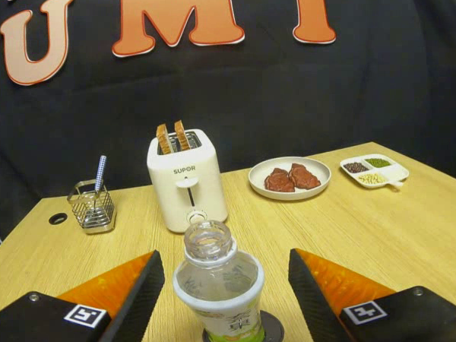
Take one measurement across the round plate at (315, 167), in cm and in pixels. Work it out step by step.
Actual size ≈ 19.8 cm
Opposite edges: (248, 178), (330, 178)
Size in the image = 330 − 248 = 82 px
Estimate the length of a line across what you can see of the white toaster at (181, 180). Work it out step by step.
Actual size ≈ 11.5 cm
Opposite edges: (155, 188), (219, 170)
Size in the image = √((219 − 155)² + (188 − 170)²) = 66 px
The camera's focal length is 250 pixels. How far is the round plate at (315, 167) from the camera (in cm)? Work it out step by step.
Distance = focal length × actual size ÷ size in the image = 250 × 19.8 ÷ 82 = 60.4 cm
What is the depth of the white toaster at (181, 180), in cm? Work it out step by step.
Distance = focal length × actual size ÷ size in the image = 250 × 11.5 ÷ 66 = 43.6 cm
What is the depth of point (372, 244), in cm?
33.7
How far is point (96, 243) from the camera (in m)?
0.421
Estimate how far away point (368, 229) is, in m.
0.372
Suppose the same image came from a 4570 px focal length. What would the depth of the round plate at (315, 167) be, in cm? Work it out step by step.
Distance = focal length × actual size ÷ size in the image = 4570 × 19.8 ÷ 82 = 1103.5 cm
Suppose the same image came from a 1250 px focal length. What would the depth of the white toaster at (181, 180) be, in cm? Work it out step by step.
Distance = focal length × actual size ÷ size in the image = 1250 × 11.5 ÷ 66 = 217.8 cm
